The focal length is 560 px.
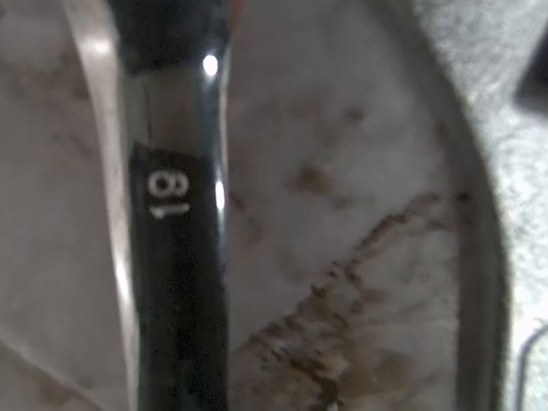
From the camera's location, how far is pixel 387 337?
9.1 cm

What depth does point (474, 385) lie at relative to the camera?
94 mm

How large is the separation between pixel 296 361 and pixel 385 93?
4.2 cm

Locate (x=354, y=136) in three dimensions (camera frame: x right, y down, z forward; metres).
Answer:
(0.010, -0.009, 0.080)

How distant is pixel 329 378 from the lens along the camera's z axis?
9.5 cm

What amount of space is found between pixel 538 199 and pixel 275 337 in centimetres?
4.2

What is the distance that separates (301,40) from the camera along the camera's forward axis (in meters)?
0.076

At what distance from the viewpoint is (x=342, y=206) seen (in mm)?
84

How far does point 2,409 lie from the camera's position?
102 mm

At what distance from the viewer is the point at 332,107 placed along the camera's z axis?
7.9 cm

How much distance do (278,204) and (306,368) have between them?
2.8cm

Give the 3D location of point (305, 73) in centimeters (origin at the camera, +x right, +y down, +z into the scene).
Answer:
(0.4, -1.7, 7.7)

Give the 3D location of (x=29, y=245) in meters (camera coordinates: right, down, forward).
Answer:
(-0.041, 0.006, 0.089)

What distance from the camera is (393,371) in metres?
0.093

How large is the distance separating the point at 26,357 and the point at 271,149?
2.28 inches

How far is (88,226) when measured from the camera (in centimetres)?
8.7
